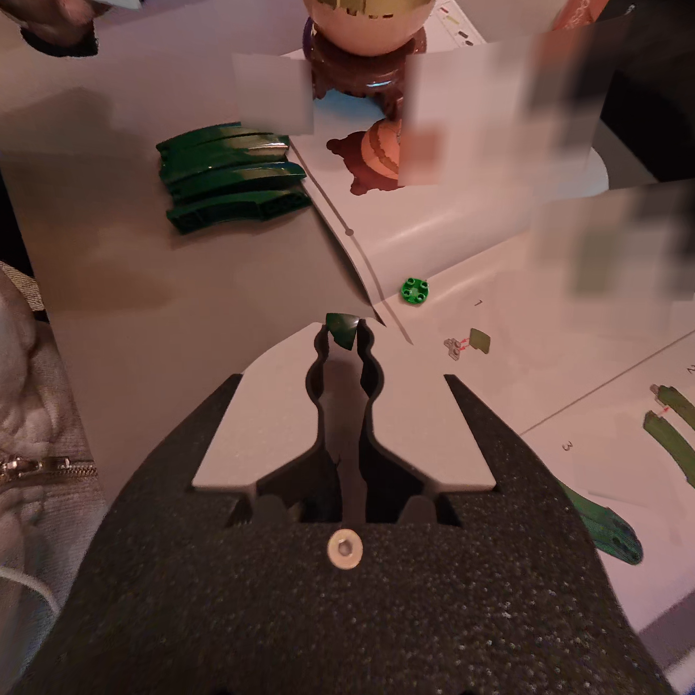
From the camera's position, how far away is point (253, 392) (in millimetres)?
86

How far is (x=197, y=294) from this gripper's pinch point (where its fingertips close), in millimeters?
92

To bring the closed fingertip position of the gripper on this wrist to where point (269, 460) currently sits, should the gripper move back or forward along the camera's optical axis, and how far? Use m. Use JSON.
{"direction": "back", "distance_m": 0.076}

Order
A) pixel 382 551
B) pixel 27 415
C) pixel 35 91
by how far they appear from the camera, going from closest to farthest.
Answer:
pixel 382 551
pixel 27 415
pixel 35 91

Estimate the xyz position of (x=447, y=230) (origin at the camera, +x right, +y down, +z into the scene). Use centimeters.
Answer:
(6.2, -7.2, 17.9)

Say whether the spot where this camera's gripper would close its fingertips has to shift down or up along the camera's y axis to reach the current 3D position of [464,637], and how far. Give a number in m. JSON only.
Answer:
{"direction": "down", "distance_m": 0.051}

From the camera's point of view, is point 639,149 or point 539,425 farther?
point 639,149

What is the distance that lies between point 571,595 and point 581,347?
0.16 m

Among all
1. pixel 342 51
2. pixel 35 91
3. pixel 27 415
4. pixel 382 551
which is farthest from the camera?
pixel 35 91

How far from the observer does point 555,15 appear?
0.23 meters

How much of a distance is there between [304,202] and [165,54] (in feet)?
0.53

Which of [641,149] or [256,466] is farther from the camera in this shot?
[641,149]

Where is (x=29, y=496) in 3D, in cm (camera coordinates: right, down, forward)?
(-15.1, 7.1, 13.8)

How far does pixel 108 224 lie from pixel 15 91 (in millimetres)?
129

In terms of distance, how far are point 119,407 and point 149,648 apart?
0.490 ft

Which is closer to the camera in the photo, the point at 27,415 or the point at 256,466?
the point at 256,466

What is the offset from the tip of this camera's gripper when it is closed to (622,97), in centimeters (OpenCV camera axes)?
(18.1, -15.3, 4.7)

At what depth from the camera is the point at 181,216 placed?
0.17m

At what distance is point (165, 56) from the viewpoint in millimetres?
208

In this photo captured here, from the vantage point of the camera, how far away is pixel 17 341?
153 mm

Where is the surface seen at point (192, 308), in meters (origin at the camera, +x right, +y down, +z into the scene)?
(-0.089, -0.022, 0.168)

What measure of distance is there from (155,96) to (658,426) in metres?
0.37

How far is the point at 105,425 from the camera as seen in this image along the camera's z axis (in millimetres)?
153

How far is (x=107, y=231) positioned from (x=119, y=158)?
0.05m

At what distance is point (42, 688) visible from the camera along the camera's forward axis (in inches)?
1.52

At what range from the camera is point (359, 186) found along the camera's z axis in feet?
0.61

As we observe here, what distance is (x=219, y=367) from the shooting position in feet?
0.53
